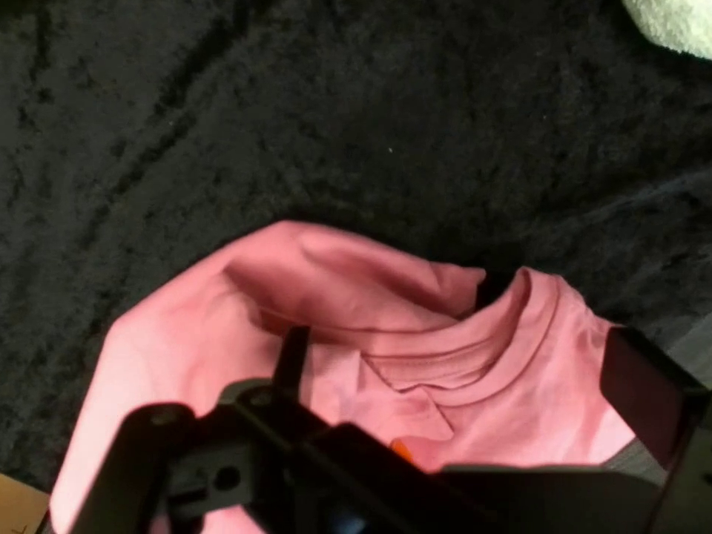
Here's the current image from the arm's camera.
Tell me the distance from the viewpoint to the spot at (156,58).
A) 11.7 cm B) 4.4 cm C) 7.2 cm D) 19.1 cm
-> D
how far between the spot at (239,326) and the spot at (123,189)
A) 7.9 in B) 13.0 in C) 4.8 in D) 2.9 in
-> D
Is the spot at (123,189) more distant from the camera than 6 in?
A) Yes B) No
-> A
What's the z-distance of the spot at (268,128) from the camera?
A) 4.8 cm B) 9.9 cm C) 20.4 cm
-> C
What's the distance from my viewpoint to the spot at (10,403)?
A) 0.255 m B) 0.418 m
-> A
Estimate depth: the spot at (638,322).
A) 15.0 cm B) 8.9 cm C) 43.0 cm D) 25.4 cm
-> D
